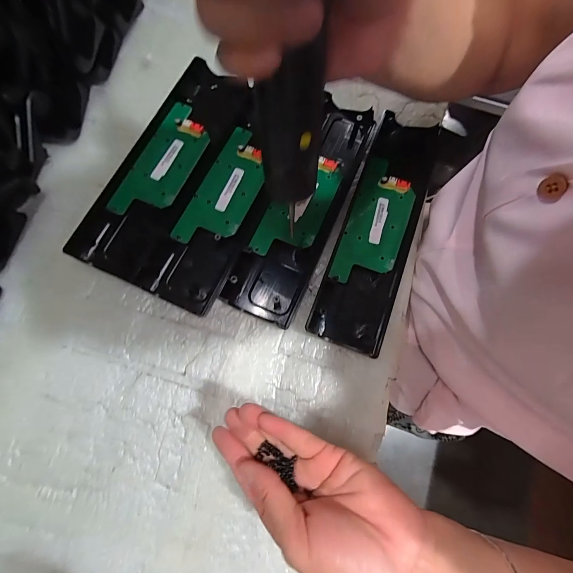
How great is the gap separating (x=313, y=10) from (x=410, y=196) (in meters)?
0.22

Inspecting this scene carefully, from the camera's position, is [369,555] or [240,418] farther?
[240,418]

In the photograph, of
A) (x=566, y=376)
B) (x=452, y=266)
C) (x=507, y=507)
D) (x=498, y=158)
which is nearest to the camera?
(x=566, y=376)

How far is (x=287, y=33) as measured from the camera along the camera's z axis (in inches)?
4.39

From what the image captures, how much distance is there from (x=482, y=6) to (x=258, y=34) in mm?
191

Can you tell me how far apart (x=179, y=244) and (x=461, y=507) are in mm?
1119

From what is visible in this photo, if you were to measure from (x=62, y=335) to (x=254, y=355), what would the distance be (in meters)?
0.17

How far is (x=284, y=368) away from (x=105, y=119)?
1.058ft

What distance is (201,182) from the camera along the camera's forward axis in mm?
295

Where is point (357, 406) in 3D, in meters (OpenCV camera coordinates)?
(0.062, 0.104, 0.258)

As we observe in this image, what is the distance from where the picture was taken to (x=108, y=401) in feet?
0.82

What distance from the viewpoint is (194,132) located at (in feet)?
1.00

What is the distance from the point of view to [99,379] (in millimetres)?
256

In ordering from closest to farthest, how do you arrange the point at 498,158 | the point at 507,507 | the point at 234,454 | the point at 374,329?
the point at 498,158 → the point at 234,454 → the point at 374,329 → the point at 507,507

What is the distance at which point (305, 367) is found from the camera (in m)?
0.27

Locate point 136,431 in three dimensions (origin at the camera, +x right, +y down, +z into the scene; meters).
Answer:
(-0.123, 0.119, 0.246)

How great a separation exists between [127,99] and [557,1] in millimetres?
377

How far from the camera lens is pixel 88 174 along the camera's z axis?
306 mm

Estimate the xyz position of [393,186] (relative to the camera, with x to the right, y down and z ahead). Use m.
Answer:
(0.106, -0.099, 0.296)

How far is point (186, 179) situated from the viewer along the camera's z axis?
29.0cm

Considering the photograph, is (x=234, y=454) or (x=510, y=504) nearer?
(x=234, y=454)

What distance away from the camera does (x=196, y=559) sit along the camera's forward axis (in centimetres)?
22.6

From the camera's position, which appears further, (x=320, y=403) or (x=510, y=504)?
(x=510, y=504)
